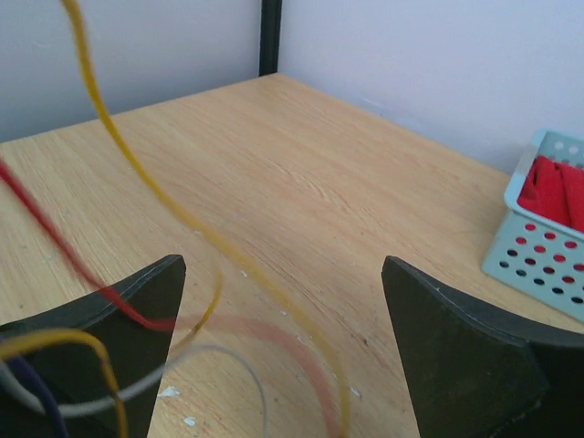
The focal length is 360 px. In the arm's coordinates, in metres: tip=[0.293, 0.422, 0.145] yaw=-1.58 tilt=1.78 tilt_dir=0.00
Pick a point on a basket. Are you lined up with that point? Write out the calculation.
Basket: at (536, 255)
Where the gripper would land, going straight down: (277, 411)
Error right in the image ≈ 0.214 m
Error up in the image ≈ 0.113 m
Image right, in the arm's axes = (cos(yaw), sin(yaw)) = (cos(-1.58), sin(-1.58)) = (-0.009, -1.000)
Image up, in the arm's axes = (-sin(yaw), cos(yaw)) = (1.000, -0.009)
Move = error right × image right + error up × image up = 0.214 × (-0.009, -1.000) + 0.113 × (1.000, -0.009) = (0.111, -0.215) m
New position = tip + move = (0.293, 0.422) + (0.111, -0.215) = (0.404, 0.207) m
Distance to move = √(0.111² + (-0.215)²) = 0.242 m
Lined up (within 0.02 m)? 0.242 ≥ 0.02, so no
